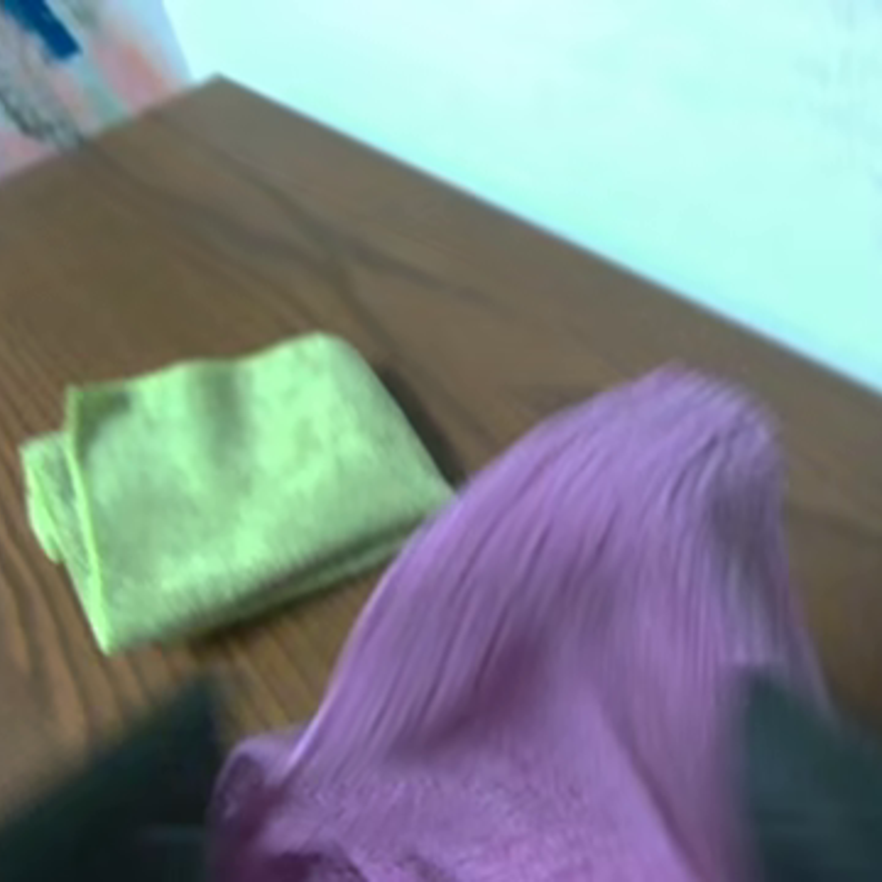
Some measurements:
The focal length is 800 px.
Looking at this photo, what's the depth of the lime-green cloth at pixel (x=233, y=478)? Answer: approximately 13.0 in
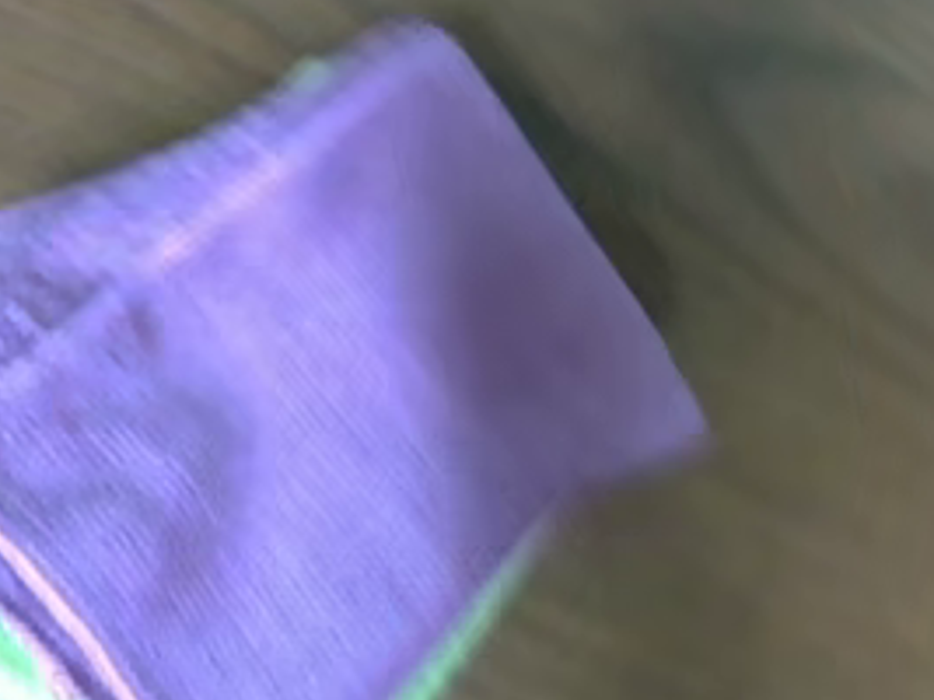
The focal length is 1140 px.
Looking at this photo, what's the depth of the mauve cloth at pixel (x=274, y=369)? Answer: approximately 9.4 in
